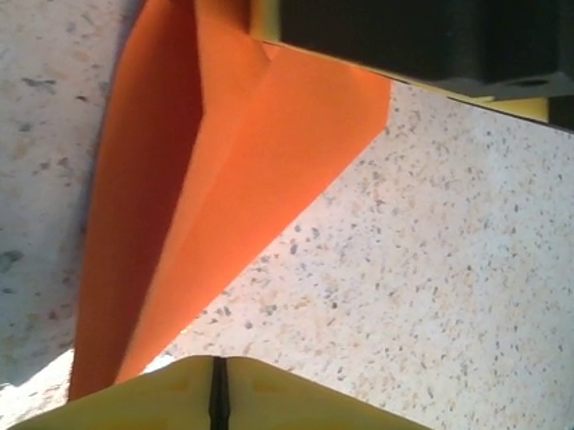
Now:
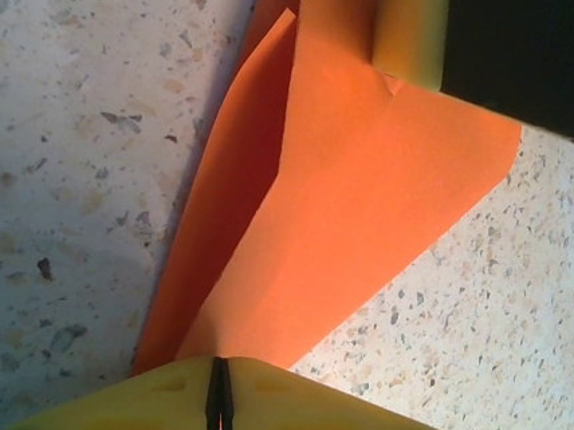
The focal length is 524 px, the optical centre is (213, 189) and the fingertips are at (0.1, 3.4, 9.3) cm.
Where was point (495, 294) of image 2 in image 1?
[385, 229]
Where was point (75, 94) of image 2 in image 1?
out of view
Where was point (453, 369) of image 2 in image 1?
[353, 294]
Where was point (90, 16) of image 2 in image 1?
[6, 1]
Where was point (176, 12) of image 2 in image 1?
out of view
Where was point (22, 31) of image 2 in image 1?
out of view
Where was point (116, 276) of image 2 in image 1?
[43, 210]
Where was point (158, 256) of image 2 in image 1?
[79, 194]
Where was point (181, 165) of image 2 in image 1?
[91, 119]
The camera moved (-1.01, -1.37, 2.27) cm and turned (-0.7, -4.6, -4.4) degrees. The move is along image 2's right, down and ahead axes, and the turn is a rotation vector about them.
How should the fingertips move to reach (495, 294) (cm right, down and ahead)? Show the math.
Match in image 1: (385, 229)
Lens distortion: small
Without the rotation = (385, 229) rotated by (0.7, 4.6, 4.4) degrees = (429, 239)
Parallax in x = 429 - 495 = -66 px
Pixels from centre = 429 - 213 = 216 px
Depth = (focal length * move right - pixels from centre * move ahead) / parallax = (524 * (-1.01) - 216 * 2.27) / (-66) = (-529.24 - 490.32) / (-66) = -1019.56 / (-66) = 15.4 cm
Right of the camera = (x - centre x) * depth / focal length = (495 - 213) * 15.4 / 524 = 8.3 cm
Down from the camera = (y - centre y) * depth / focal length = (294 - 189) * 15.4 / 524 = 3.1 cm
Offset = (right, down, depth) - fingertips = (8.3, 3.1, 15.4) - (0.1, 3.4, 9.3) = (8.2, -0.3, 6.1) cm
Between the fingers? no
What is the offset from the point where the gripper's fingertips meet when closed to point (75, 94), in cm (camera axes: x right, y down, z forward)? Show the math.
Match in image 1: out of view, so can't triangulate
Depth ~ 7.9 cm
Right of the camera = (x - centre x) * depth / focal length = (75 - 213) * 7.9 / 524 = -2.1 cm
Down from the camera = (y - centre y) * depth / focal length = (94 - 189) * 7.9 / 524 = -1.4 cm
Offset = (right, down, depth) - fingertips = (-2.1, -1.4, 7.9) - (0.1, 3.4, 9.3) = (-2.2, -4.8, -1.4) cm
Between the fingers? no
